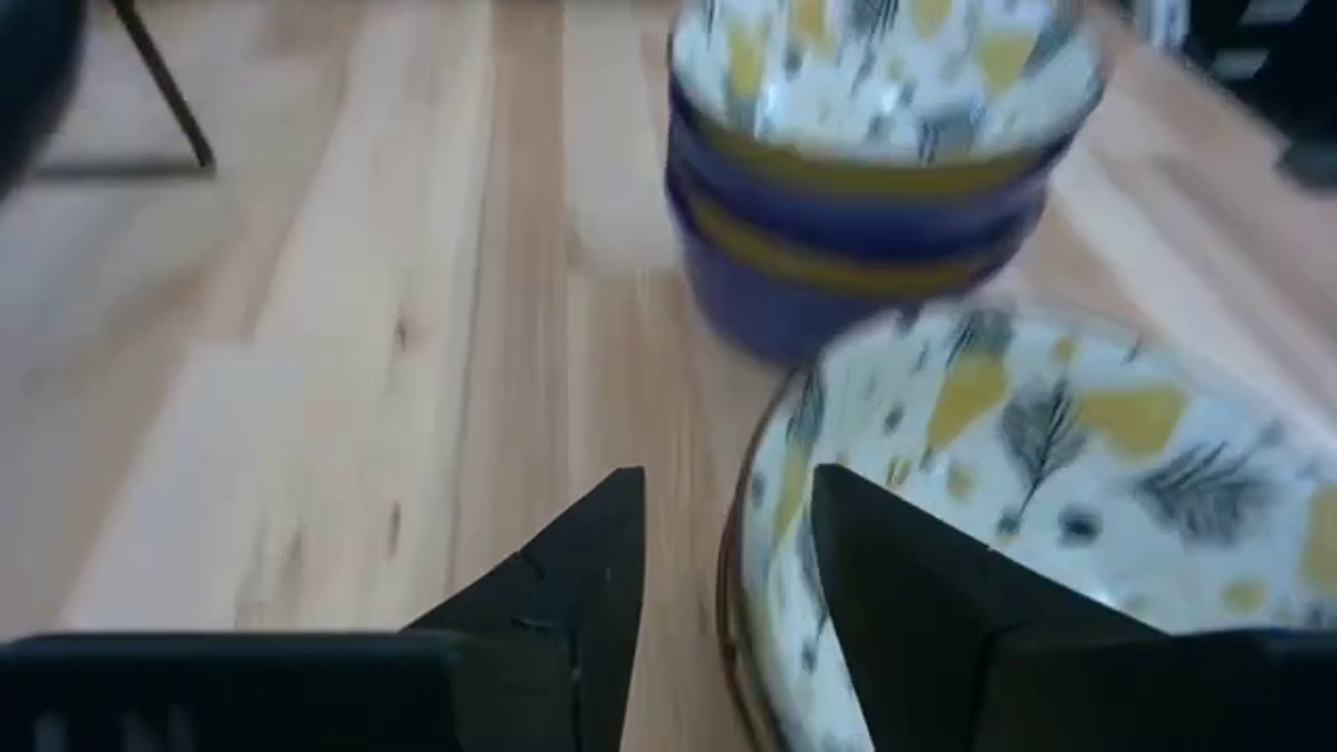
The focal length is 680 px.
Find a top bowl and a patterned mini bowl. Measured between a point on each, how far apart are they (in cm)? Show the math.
Top bowl: at (903, 97), depth ≈ 23.7 cm
Patterned mini bowl: at (847, 226), depth ≈ 17.8 cm
Gap in the image plane ≈ 6.9 cm
Depth gap = 23.7 - 17.8 = 5.9 cm
Total distance = sqrt(gap in the image plane^2 + depth gap^2) = sqrt(6.9^2 + 5.9^2) = 9.1 cm
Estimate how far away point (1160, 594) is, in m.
0.145
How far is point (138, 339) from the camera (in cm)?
23.6
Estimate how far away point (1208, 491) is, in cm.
13.7
